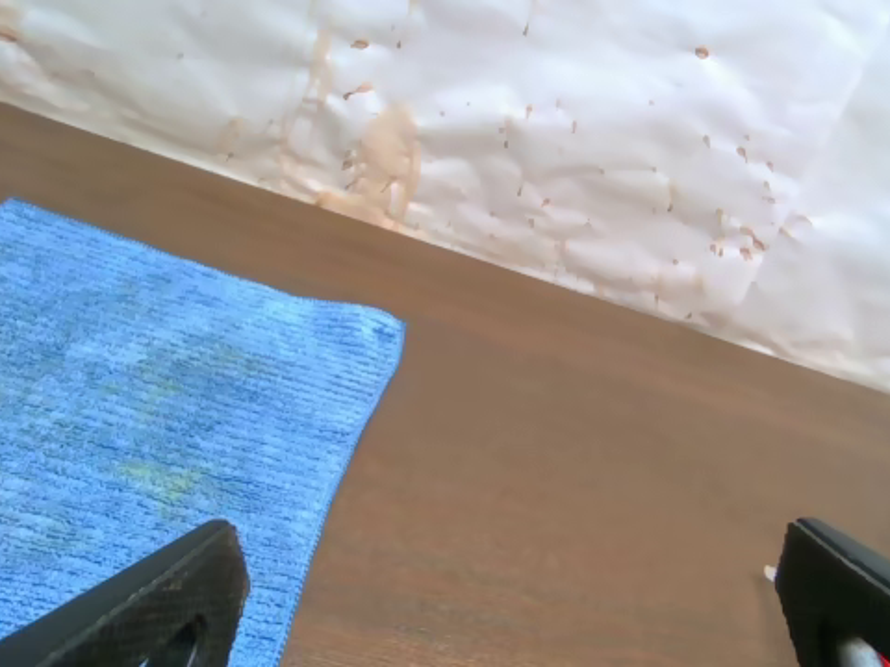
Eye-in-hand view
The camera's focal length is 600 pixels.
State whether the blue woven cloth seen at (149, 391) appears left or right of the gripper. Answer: left
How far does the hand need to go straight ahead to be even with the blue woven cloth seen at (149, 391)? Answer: around 0.191 metres
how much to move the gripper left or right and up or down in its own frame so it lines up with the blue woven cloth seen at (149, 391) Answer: left 0.200 metres, then down 0.097 metres
